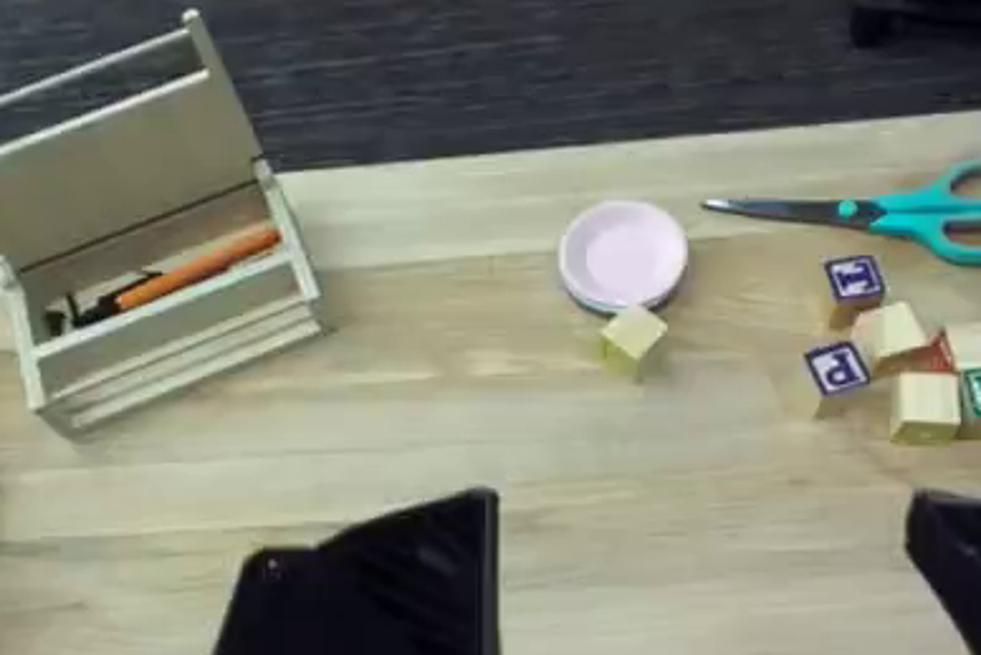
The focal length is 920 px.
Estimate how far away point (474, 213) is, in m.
0.64
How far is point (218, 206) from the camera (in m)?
0.62
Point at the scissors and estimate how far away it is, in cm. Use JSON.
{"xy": [929, 213], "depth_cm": 58.2}
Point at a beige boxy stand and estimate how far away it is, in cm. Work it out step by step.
Pixel: (127, 188)
Edge pixels: (5, 267), (263, 162)
Apparent size = sqrt((263 - 5)^2 + (267 - 162)^2) = 279 px
Physical size ≈ 18.0 cm
Depth = focal length * physical size / apparent size = 920 * 18.0 / 279 = 59.4 cm
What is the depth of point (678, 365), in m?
0.57
